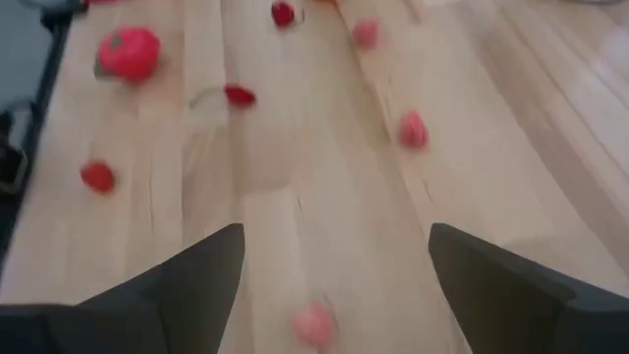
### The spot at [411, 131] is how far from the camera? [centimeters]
approximately 26 cm

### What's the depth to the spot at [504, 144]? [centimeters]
approximately 26 cm

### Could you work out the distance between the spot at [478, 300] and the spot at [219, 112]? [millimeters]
approximately 281 mm

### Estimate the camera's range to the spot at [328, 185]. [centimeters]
approximately 26 cm

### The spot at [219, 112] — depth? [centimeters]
approximately 31 cm

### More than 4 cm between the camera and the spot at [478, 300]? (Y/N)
Y

